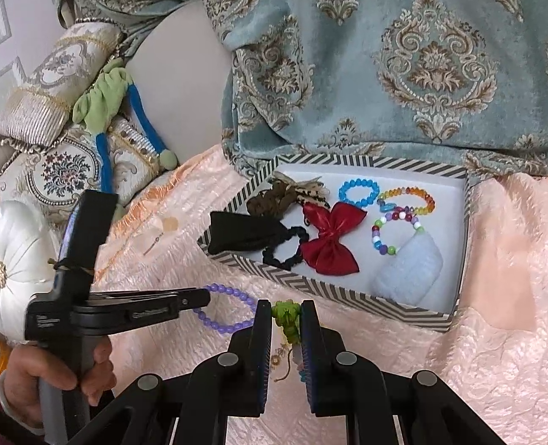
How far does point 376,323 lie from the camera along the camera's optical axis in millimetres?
219

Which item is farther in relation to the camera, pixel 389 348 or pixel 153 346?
pixel 153 346

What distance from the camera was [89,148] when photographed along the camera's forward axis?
0.70 meters

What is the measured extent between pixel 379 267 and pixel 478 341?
0.14 metres

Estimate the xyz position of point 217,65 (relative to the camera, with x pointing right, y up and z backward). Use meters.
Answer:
(-0.142, 0.400, -0.561)

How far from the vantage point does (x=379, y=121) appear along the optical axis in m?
0.40

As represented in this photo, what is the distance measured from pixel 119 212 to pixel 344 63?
0.66m

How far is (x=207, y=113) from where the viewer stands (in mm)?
681

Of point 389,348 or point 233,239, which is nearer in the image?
point 389,348

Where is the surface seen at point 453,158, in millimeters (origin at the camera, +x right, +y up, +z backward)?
(284, 108, -335)

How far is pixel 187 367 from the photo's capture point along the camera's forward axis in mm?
242

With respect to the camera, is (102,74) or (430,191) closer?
(430,191)

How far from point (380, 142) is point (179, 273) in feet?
1.29

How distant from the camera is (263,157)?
21.03 inches

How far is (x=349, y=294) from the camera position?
0.22m

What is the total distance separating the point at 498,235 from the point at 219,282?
35.7 centimetres

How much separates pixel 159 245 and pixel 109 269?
0.460 feet

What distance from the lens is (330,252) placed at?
288 millimetres

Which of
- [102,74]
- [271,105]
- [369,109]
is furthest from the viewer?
[102,74]

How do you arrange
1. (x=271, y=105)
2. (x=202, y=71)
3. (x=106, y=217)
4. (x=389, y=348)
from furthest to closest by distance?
(x=202, y=71), (x=271, y=105), (x=389, y=348), (x=106, y=217)

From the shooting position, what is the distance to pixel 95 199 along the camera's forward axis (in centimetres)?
15.2

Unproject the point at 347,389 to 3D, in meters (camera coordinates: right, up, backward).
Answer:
(0.022, -0.051, -0.066)

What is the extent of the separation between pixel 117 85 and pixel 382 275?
1000 mm
